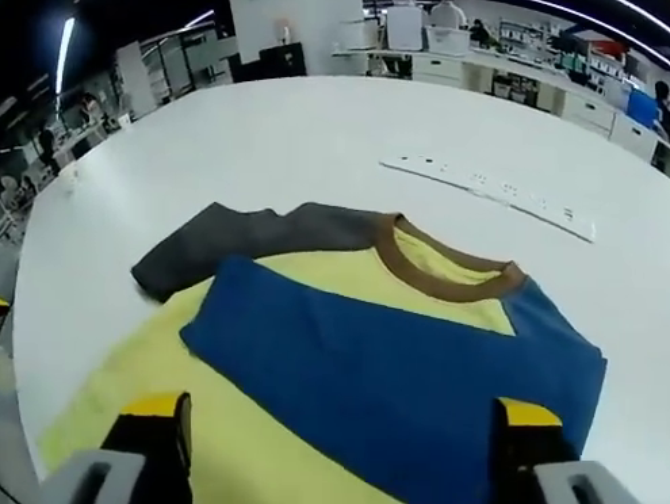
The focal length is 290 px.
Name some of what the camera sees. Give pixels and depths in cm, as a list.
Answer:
- long white strip [492,194]: 30.0 cm
- blue sleeve [391,366]: 16.8 cm
- brown collar [444,274]: 21.7 cm

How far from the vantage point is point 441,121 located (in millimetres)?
483

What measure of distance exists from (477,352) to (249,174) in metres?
0.361

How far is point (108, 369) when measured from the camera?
18.1cm

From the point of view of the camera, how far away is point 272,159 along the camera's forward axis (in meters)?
0.417

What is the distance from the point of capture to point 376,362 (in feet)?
0.562

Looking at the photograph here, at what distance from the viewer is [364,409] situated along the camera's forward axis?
0.491ft

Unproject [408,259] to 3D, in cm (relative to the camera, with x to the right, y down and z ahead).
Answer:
(6.1, 0.6, 23.2)

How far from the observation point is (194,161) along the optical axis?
47.0 cm

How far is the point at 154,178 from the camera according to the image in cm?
45.6

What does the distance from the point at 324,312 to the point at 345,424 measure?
0.271 ft

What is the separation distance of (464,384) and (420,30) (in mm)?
2302

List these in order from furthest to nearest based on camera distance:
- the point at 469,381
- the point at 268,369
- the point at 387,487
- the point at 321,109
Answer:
the point at 321,109 → the point at 268,369 → the point at 469,381 → the point at 387,487

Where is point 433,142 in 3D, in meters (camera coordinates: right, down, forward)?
(0.154, -0.172, 0.407)

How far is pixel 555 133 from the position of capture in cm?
46.0

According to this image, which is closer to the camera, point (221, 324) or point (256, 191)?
point (221, 324)

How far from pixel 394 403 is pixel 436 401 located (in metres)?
0.026

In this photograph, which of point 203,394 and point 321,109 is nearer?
point 203,394
